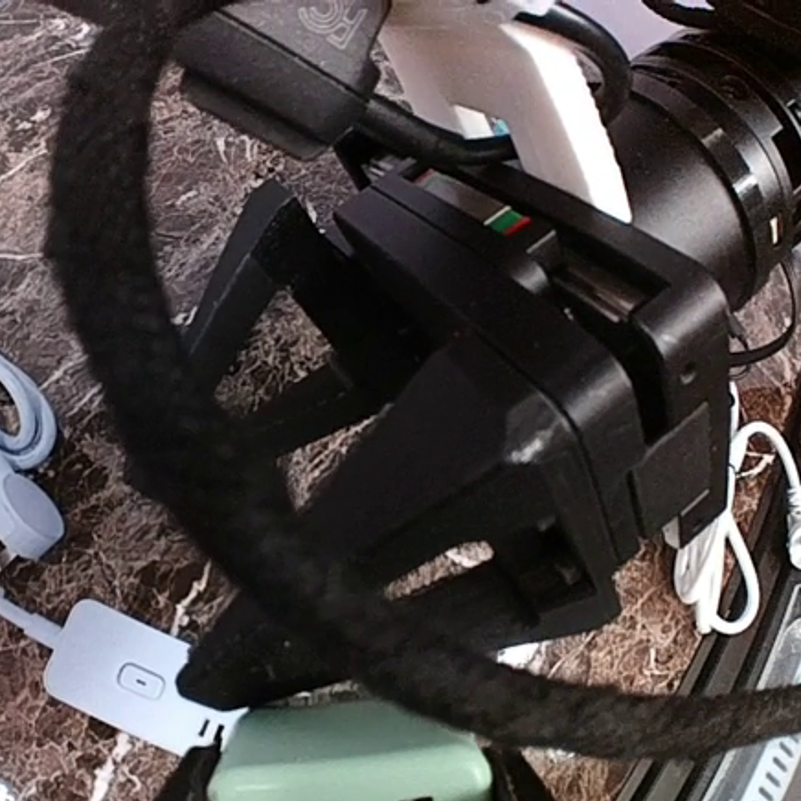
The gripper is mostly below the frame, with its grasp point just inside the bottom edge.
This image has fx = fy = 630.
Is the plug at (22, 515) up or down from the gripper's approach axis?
down
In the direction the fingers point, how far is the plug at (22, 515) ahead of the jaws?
approximately 13.9 centimetres
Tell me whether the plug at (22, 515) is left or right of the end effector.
left
